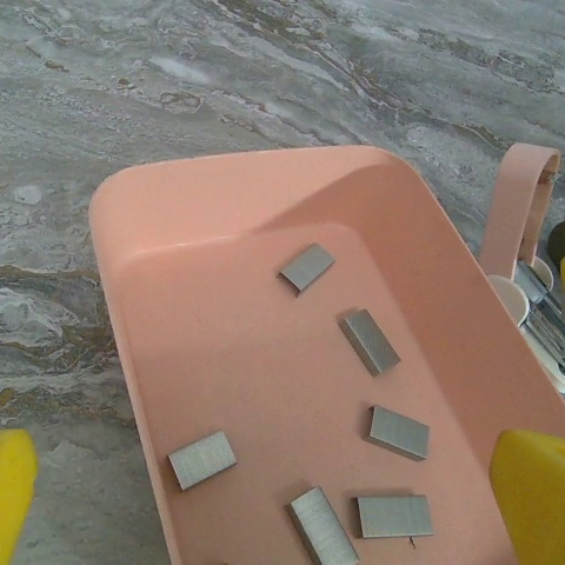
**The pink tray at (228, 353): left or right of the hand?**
left

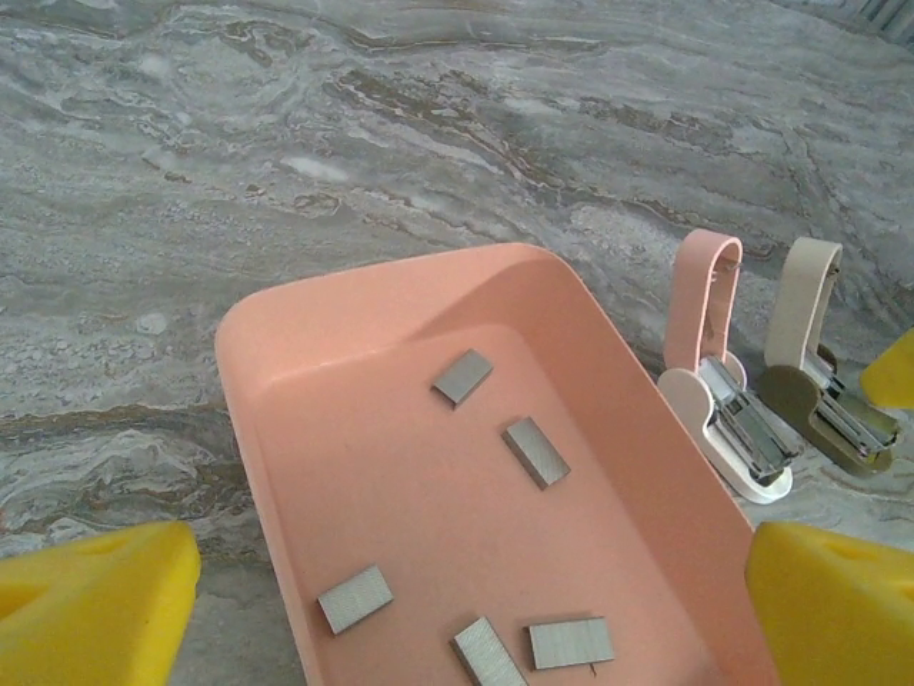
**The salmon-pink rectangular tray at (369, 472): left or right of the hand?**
left

